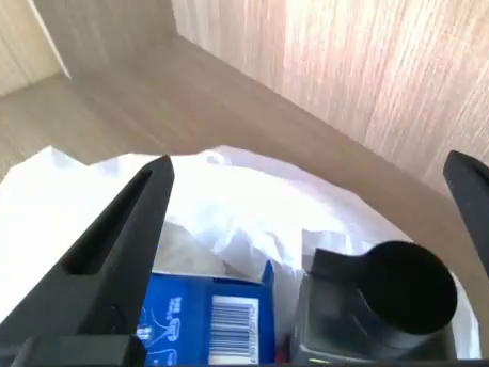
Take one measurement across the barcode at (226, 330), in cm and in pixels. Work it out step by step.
True size ≈ 2.5 cm
Edge pixels: (210, 330), (257, 330)
Apparent size = 257 − 210 = 47 px
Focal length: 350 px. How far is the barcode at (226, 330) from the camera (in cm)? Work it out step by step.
Distance from the camera = focal length × true size ÷ apparent size = 350 × 2.5 ÷ 47 = 18.6 cm
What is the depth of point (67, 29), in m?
0.367
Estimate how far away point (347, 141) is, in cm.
34.5
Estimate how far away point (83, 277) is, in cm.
7.3
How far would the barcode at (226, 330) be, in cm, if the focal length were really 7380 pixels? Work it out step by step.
Distance from the camera = focal length × true size ÷ apparent size = 7380 × 2.5 ÷ 47 = 392.6 cm
